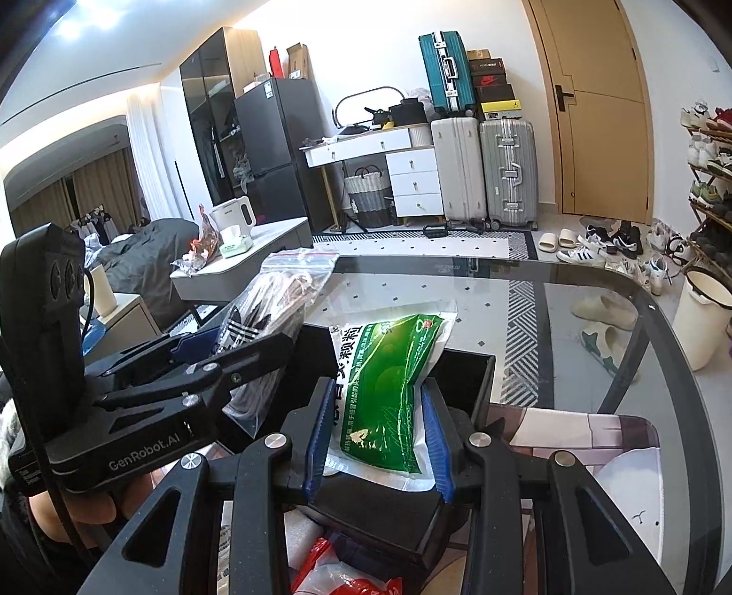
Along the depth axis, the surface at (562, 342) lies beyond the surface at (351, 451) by 0.16 m.
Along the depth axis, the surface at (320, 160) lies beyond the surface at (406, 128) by 0.37 m.
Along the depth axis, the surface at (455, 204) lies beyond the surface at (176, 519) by 1.76 m.
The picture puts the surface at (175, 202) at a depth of 2.93 m.
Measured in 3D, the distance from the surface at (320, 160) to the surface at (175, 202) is 2.26 m.
